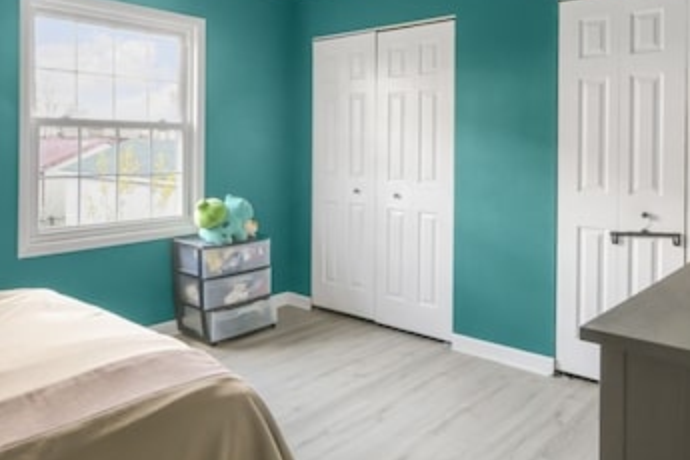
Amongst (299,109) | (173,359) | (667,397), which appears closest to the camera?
(667,397)

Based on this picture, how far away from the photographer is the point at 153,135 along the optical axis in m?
3.72

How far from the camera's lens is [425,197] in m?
3.94

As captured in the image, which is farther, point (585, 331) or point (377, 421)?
point (377, 421)

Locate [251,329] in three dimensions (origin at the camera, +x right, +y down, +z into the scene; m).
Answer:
(-0.66, 0.67, 3.94)

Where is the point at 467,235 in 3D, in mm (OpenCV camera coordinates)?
(778, 14, 3758)

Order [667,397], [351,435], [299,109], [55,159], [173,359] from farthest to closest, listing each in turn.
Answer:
[299,109] → [55,159] → [351,435] → [173,359] → [667,397]

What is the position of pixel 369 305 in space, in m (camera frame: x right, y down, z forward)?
(0.16, 0.54, 4.34)

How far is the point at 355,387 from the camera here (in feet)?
10.5

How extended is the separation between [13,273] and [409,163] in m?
2.59

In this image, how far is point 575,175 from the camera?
3297 millimetres

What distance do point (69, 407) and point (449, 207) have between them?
2.82m

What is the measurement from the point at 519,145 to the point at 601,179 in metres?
0.50

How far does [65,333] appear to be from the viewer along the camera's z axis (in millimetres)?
1996

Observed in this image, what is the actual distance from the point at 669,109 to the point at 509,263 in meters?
1.22

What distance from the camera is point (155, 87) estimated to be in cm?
369

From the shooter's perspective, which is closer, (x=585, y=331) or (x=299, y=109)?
(x=585, y=331)

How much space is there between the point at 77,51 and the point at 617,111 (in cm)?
314

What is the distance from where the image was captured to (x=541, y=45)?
3.33m

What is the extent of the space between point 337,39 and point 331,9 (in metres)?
0.25

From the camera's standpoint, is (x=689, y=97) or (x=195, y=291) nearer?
(x=689, y=97)

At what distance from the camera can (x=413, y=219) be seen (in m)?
4.03

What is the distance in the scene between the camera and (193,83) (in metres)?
3.85
